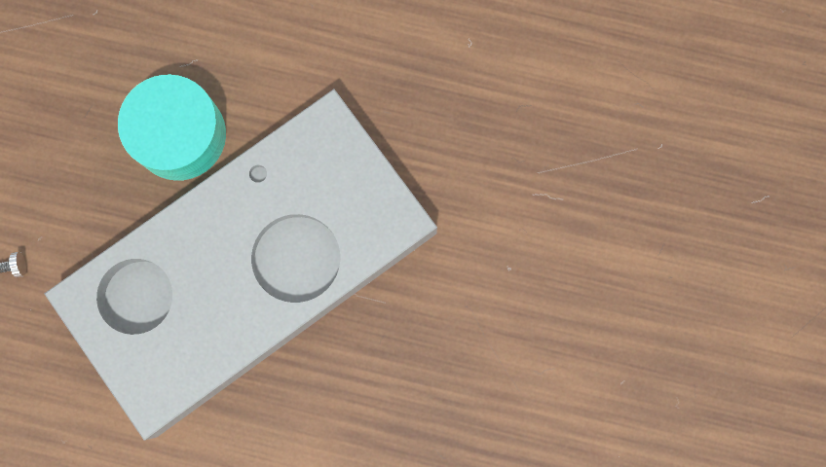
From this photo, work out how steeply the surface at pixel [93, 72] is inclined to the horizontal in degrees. 0 deg.
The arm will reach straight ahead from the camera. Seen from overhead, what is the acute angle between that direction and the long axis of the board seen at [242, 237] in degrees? 56 deg.
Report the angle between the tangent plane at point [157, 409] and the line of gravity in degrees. 90 deg.
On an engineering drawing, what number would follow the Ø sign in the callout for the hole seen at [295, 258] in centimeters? 3 cm.
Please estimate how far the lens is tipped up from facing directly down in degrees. 8 deg.
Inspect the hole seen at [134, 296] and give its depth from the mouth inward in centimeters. 1 cm.
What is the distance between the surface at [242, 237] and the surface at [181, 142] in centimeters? 4 cm.
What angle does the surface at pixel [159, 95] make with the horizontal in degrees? 0 deg.
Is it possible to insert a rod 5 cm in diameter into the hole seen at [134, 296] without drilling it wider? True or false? False.
